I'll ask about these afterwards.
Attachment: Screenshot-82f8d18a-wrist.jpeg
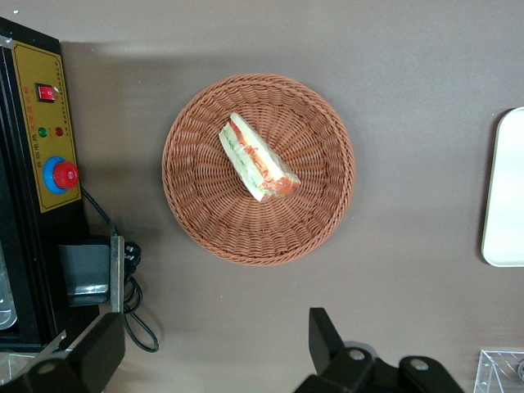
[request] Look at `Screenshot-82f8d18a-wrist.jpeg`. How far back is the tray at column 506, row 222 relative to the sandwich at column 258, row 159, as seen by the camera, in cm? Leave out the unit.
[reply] 10.8
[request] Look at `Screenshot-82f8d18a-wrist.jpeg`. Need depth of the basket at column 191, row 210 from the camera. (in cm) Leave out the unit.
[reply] 52.0
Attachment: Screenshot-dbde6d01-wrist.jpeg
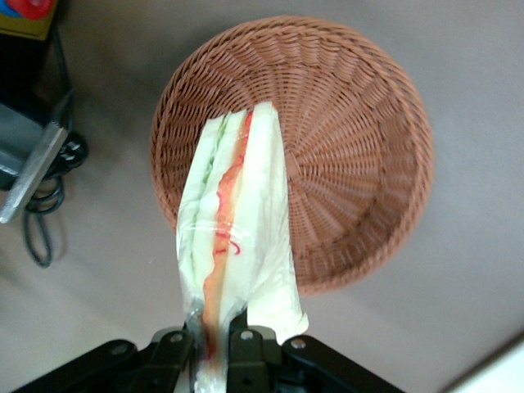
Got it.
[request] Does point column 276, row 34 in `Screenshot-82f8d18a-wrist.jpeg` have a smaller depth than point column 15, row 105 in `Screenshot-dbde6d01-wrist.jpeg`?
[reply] No.
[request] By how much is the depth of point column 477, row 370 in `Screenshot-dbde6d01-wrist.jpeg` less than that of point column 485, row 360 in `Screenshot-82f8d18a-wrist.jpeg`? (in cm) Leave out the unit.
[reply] 16.4
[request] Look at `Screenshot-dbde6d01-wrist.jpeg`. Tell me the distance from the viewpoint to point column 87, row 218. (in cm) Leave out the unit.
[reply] 45.7
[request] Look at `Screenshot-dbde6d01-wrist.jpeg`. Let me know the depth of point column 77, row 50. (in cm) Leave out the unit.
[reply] 37.8
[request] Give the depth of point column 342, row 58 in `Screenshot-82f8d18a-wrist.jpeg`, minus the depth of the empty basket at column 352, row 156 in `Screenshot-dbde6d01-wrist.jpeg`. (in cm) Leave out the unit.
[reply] 14.0
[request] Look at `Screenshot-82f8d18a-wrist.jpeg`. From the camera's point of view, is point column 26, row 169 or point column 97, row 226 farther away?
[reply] point column 97, row 226
